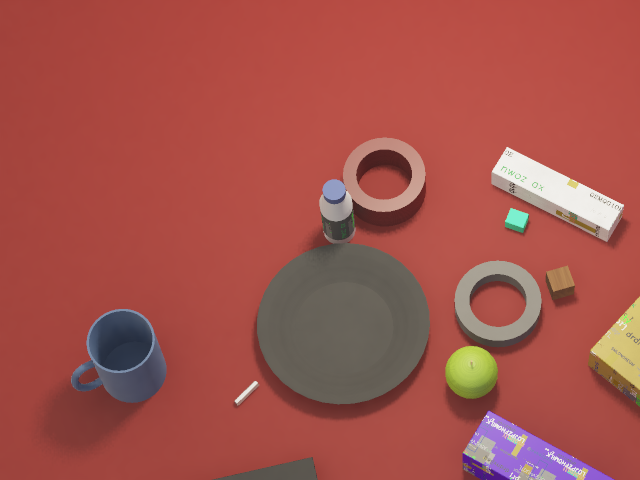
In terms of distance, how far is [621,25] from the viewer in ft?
9.464

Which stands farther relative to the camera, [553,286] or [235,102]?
[235,102]

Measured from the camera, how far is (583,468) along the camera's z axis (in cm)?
255.3

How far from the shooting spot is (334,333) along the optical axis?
8.915ft

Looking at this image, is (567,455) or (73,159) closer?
(567,455)

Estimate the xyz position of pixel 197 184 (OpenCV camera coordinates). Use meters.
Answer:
(-0.170, -0.077, 2.825)

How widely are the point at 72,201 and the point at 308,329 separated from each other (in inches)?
15.20

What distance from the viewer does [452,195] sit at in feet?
9.164

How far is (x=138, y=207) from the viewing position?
2817 millimetres

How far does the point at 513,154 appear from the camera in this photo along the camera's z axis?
2.769 metres

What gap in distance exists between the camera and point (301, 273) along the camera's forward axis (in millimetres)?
2744

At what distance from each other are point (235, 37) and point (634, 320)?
0.716 metres

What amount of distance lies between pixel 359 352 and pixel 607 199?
39.2 cm

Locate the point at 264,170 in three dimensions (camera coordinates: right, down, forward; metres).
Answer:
(-0.077, -0.097, 2.828)

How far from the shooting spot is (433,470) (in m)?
2.635

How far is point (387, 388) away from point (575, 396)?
247mm
